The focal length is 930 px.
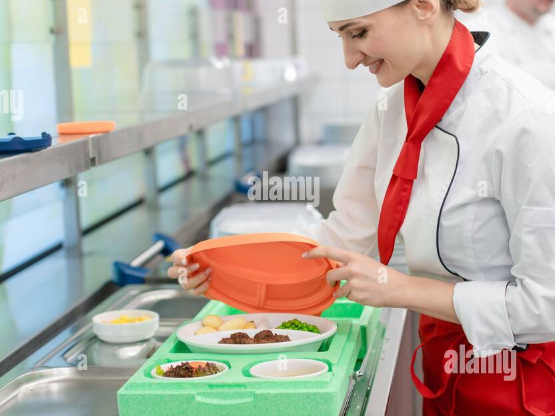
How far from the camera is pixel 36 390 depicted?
1.69 m

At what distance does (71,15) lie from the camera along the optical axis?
2452 mm

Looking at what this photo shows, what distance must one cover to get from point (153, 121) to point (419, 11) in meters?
0.75

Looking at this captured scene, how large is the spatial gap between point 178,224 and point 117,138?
1.28m

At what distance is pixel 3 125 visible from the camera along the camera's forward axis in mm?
2208

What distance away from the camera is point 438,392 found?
1670 millimetres

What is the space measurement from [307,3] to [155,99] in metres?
3.07

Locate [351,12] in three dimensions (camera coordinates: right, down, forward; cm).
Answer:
(12, -32, 151)

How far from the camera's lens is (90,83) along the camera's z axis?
276cm

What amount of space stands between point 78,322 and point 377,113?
851 millimetres

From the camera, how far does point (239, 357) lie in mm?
1600

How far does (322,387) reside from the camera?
1391 millimetres

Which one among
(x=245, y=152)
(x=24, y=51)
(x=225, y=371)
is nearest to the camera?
(x=225, y=371)

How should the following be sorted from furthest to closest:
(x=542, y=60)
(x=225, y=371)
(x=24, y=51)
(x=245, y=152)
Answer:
1. (x=245, y=152)
2. (x=542, y=60)
3. (x=24, y=51)
4. (x=225, y=371)

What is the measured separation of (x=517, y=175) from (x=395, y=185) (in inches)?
9.2

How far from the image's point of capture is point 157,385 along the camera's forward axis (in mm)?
1431

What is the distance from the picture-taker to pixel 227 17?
4.38 m

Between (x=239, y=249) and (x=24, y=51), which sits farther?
(x=24, y=51)

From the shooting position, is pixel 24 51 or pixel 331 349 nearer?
pixel 331 349

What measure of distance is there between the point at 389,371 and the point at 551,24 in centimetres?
314

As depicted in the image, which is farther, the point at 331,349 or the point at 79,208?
the point at 79,208

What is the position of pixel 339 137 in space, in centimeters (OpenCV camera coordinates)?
(35, -40, 527)

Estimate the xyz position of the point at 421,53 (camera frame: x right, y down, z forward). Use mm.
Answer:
(238, -255, 1544)
